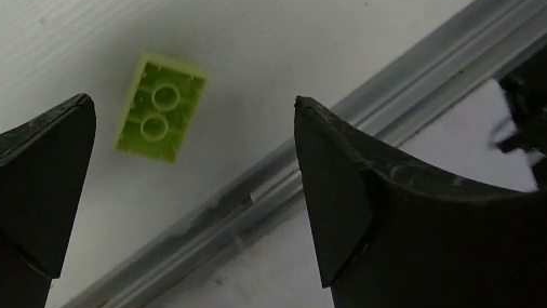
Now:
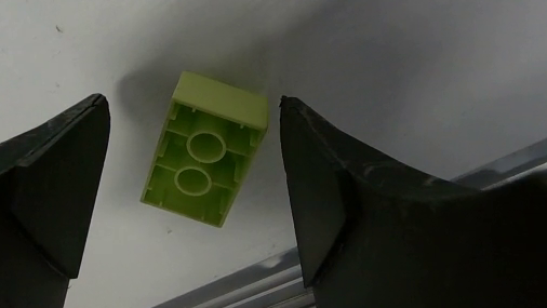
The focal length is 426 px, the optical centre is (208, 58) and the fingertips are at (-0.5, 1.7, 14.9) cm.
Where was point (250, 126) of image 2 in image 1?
[198, 77]
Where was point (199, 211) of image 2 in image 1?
[158, 152]
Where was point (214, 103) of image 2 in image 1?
[173, 62]
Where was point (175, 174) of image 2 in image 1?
[141, 124]
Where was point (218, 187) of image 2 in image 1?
[172, 132]
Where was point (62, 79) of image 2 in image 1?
[39, 62]
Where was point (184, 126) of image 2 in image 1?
[150, 83]
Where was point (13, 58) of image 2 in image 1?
out of view
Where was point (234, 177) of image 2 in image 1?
[183, 122]
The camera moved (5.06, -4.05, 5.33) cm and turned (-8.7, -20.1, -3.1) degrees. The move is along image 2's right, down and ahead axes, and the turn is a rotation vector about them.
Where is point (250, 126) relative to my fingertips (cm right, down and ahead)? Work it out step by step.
Match in image 1: (198, 77)
Lens distortion: small
Without the rotation = (198, 77) rotated by (8.7, 20.1, 3.1) degrees = (354, 14)
Disparity in y = 14 - 126 = -112 px
Pixels from centre = 14 - 58 = -44 px
Depth = (focal length * move down - pixels from centre * move ahead) / disparity = (426 * (-4.05) - (-44) * 5.33) / (-112) = (-1725.3 - (-234.52)) / (-112) = -1490.78 / (-112) = 13.3 cm
Right of the camera = (x - centre x) * depth / focal length = (250 - 208) * 13.3 / 426 = 1.3 cm
Down from the camera = (y - centre y) * depth / focal length = (126 - 58) * 13.3 / 426 = 2.1 cm
From the fingertips = (right, down, depth) - fingertips = (1.3, 2.1, 13.3) - (-0.5, 1.7, 14.9) = (1.8, 0.4, -1.6) cm
Between the fingers? yes
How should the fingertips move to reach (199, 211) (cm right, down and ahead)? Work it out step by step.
Match in image 1: (158, 152)
Lens distortion: small
Without the rotation = (158, 152) rotated by (8.7, 20.1, 3.1) degrees = (306, 88)
Disparity in y = 88 - 211 = -123 px
Pixels from centre = 88 - 58 = 30 px
Depth = (focal length * move down - pixels from centre * move ahead) / disparity = (426 * (-4.05) - 30 * 5.33) / (-123) = (-1725.3 - 159.9) / (-123) = -1885.2 / (-123) = 15.3 cm
Right of the camera = (x - centre x) * depth / focal length = (199 - 208) * 15.3 / 426 = -0.3 cm
Down from the camera = (y - centre y) * depth / focal length = (211 - 58) * 15.3 / 426 = 5.5 cm
From the fingertips = (right, down, depth) - fingertips = (-0.3, 5.5, 15.3) - (-0.5, 1.7, 14.9) = (0.2, 3.8, 0.4) cm
Between the fingers? no
